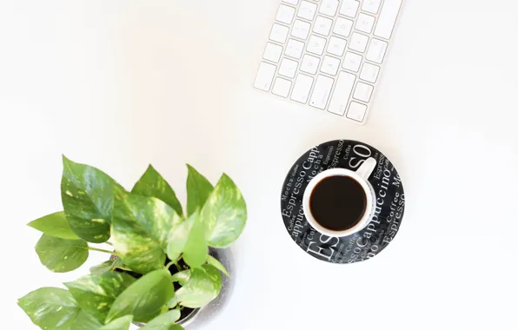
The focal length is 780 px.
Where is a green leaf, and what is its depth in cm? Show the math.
Location: (87, 201)
Edge pixels: (77, 163), (98, 242)
Apparent size = √((98 − 77)² + (242 − 163)²) = 82 px
True size ≈ 6.3 cm
Distance = focal length × true size ÷ apparent size = 780 × 6.3 ÷ 82 = 59.9 cm
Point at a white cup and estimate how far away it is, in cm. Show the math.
Location: (361, 181)
Edge pixels: (313, 227), (375, 165)
Apparent size = √((375 − 313)² + (227 − 165)²) = 88 px
True size ≈ 8.0 cm
Distance = focal length × true size ÷ apparent size = 780 × 8.0 ÷ 88 = 70.9 cm
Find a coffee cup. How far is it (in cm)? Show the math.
Location: (341, 200)
Edge pixels: (311, 226), (375, 165)
Apparent size = √((375 − 311)² + (226 − 165)²) = 88 px
True size ≈ 8.2 cm
Distance = focal length × true size ÷ apparent size = 780 × 8.2 ÷ 88 = 72.7 cm
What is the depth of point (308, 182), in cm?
74.2
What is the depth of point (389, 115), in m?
0.76
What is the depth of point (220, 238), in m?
0.59
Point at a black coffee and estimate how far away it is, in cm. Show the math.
Location: (338, 202)
Edge pixels: (311, 213), (364, 193)
Apparent size = √((364 − 311)² + (213 − 193)²) = 57 px
True size ≈ 5.2 cm
Distance = focal length × true size ÷ apparent size = 780 × 5.2 ÷ 57 = 71.2 cm
